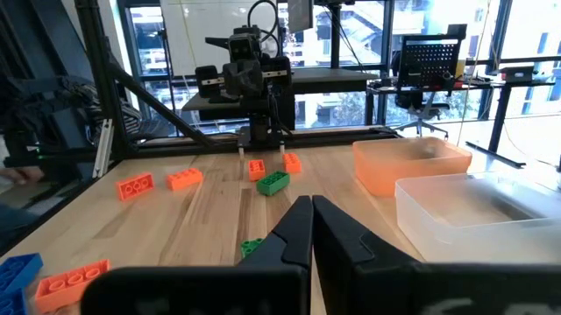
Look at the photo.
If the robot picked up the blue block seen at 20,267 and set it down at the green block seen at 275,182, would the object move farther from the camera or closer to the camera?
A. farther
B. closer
A
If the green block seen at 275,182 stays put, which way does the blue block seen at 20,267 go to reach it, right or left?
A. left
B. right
B
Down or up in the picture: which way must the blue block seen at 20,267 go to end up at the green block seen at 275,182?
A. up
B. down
A
